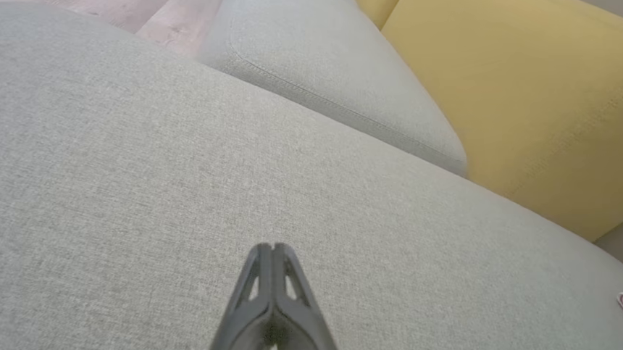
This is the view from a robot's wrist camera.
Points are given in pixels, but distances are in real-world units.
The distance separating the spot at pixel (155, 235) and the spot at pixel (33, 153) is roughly 8.7 cm.
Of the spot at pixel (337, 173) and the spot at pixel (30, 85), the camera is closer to the spot at pixel (30, 85).
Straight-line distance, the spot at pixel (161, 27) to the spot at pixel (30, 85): 131.2 cm.
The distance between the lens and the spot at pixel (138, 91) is 28.9 cm.
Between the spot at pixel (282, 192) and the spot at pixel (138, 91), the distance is 14.8 cm.
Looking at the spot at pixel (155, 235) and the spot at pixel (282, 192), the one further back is the spot at pixel (282, 192).
